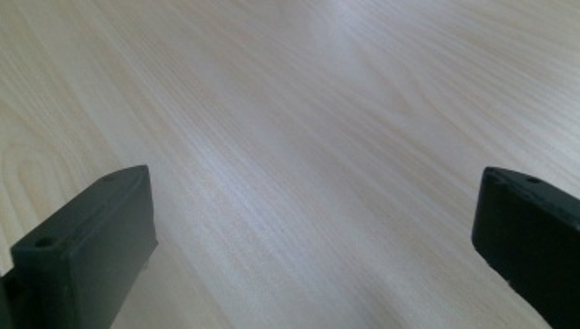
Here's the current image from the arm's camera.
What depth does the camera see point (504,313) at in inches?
5.4 inches
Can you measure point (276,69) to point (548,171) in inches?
5.8 inches
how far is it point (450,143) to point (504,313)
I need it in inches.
3.1 inches
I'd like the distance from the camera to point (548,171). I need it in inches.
6.8 inches
